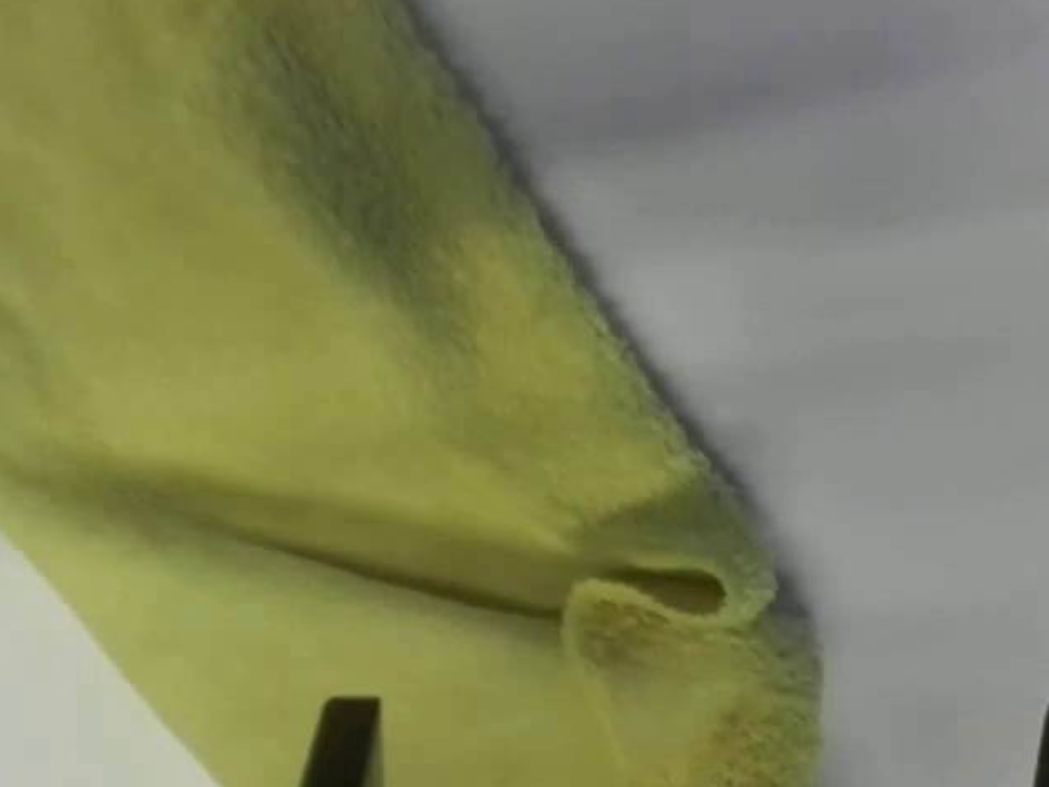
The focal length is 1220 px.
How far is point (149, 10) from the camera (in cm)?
23.4
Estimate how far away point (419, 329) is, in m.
0.253
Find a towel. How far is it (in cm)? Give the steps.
Location: (281, 399)
Edge pixels: (103, 648), (602, 317)
Apparent span = sqrt((602 - 103)**2 + (648 - 317)**2) = 599 px
True span ~ 13.2 cm
Depth = focal length * true span / apparent span = 1220 * 13.2 / 599 = 26.9 cm
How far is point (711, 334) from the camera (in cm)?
25.3
